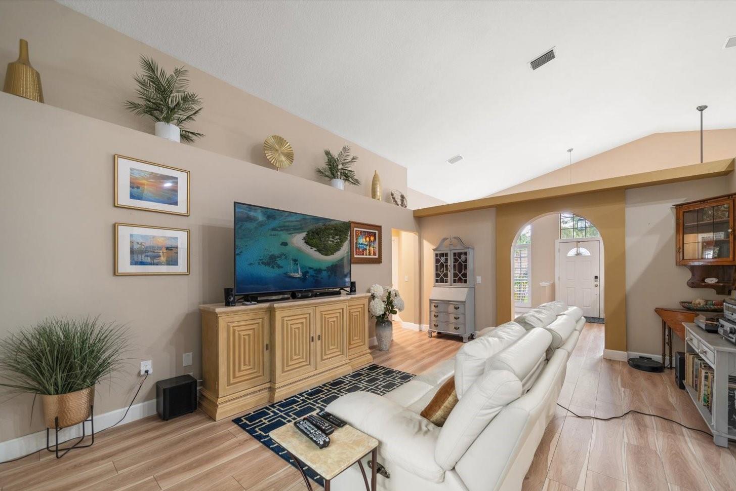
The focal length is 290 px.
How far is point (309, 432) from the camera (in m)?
1.19
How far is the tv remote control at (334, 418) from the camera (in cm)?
133.8
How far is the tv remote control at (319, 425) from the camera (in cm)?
127.1
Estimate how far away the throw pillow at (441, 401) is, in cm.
139.0
